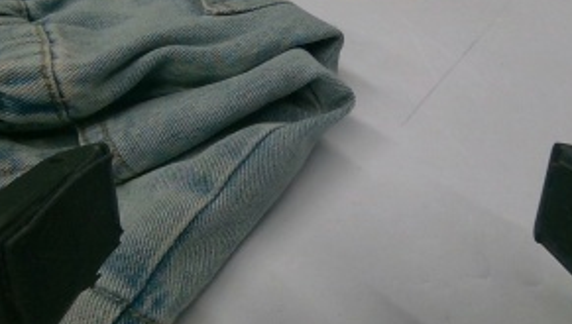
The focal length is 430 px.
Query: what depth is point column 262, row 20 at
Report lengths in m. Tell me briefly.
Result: 0.172 metres.
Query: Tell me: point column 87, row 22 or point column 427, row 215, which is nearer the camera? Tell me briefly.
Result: Point column 427, row 215 is closer to the camera.
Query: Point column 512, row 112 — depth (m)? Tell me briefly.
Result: The depth is 0.175 metres.
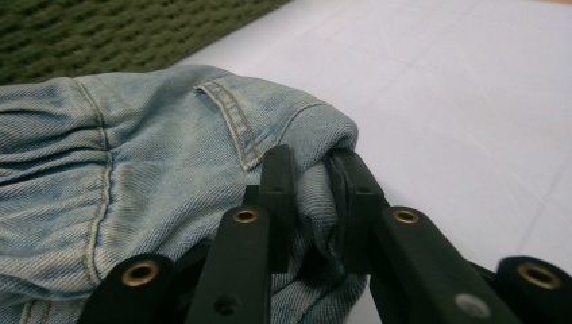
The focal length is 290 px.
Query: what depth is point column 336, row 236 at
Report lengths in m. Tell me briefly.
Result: 0.086 metres.
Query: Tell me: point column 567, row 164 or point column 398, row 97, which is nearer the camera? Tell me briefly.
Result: Point column 567, row 164 is closer to the camera.
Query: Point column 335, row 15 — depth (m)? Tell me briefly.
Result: The depth is 0.328 metres.
